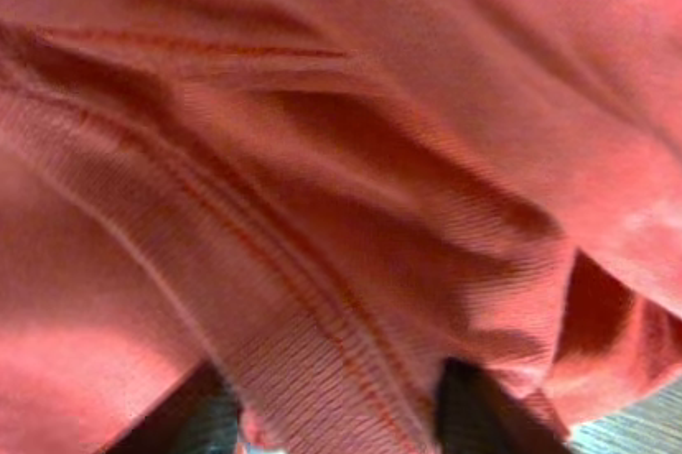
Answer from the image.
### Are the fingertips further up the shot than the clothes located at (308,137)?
no

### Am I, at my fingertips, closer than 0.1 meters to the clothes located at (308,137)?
yes

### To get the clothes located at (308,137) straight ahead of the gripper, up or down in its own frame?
up

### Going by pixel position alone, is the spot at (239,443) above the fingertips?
no

